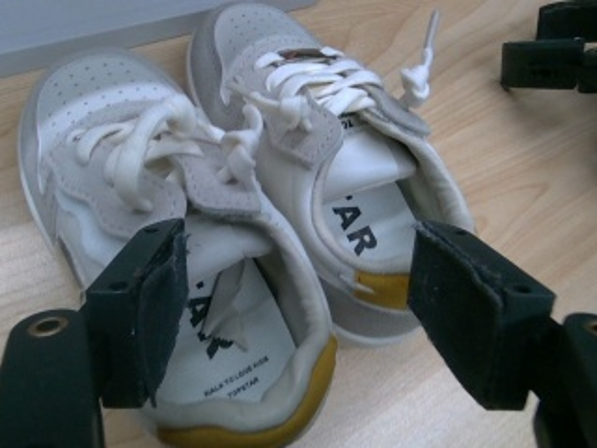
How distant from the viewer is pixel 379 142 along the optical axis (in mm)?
141

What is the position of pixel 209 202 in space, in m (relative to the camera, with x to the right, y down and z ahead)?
(-0.023, -0.005, 0.101)

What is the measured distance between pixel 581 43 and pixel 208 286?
21.9cm

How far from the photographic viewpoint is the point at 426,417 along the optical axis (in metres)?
0.167

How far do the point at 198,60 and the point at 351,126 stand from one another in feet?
0.244

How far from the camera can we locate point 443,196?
0.139 metres

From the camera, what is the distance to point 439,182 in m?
0.140

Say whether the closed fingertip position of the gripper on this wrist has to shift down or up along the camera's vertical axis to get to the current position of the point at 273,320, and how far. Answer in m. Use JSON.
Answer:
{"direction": "down", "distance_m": 0.025}

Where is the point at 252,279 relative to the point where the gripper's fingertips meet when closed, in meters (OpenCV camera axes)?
(-0.015, 0.012, 0.023)

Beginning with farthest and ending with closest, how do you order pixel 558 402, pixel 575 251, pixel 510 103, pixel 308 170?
pixel 510 103 → pixel 575 251 → pixel 308 170 → pixel 558 402

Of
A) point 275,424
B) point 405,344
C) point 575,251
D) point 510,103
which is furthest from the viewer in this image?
point 510,103

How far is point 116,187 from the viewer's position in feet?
0.291

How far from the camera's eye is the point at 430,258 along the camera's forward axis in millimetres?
91

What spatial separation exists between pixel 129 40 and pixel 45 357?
0.180 metres

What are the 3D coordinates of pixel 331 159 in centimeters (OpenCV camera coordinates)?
(1.0, -2.0, 12.4)

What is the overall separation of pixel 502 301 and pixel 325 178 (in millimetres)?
66

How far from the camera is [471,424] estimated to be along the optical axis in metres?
0.171

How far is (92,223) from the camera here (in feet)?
0.330

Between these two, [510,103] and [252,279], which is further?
[510,103]

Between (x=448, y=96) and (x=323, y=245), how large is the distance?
16.1 cm

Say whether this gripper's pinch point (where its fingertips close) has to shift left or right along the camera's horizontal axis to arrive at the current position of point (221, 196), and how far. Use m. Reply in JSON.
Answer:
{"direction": "left", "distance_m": 0.021}

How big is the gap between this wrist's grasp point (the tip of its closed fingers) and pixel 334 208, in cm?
3.9

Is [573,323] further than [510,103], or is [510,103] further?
[510,103]

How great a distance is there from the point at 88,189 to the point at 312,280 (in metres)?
0.069

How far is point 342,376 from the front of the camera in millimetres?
164

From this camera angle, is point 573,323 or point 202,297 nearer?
point 573,323

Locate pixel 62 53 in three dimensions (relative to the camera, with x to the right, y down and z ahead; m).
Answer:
(-0.109, -0.079, 0.176)
